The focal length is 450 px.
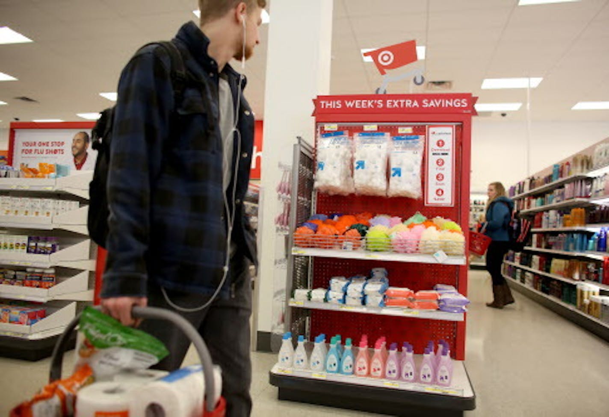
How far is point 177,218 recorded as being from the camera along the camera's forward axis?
1.21 meters

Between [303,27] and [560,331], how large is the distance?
4.57 m

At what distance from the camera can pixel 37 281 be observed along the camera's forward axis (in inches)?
139

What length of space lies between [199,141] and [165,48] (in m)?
0.28

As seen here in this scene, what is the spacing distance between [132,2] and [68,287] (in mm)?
4388

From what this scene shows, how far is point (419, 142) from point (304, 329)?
1.60 meters

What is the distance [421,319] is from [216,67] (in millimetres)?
2430

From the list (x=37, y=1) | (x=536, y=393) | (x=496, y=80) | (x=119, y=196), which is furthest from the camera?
(x=496, y=80)

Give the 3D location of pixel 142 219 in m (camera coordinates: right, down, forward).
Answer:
(-0.40, 0.03, 1.13)

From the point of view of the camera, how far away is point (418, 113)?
10.5ft

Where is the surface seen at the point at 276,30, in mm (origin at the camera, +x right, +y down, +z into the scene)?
(-254, -1618, 4098)

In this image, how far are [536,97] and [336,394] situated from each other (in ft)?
30.4

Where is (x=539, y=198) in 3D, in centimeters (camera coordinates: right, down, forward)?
(456, -19, 877)

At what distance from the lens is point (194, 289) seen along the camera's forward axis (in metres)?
1.23

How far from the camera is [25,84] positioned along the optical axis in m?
10.4

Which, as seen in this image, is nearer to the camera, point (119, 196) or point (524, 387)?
point (119, 196)

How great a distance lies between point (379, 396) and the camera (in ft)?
8.73

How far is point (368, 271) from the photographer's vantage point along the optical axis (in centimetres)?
336

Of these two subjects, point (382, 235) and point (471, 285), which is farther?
point (471, 285)

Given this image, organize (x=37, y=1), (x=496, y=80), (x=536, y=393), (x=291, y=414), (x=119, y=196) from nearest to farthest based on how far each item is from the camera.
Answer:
(x=119, y=196) → (x=291, y=414) → (x=536, y=393) → (x=37, y=1) → (x=496, y=80)

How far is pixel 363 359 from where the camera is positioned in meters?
2.76

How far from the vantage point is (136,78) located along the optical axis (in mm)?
1188

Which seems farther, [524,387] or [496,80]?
[496,80]
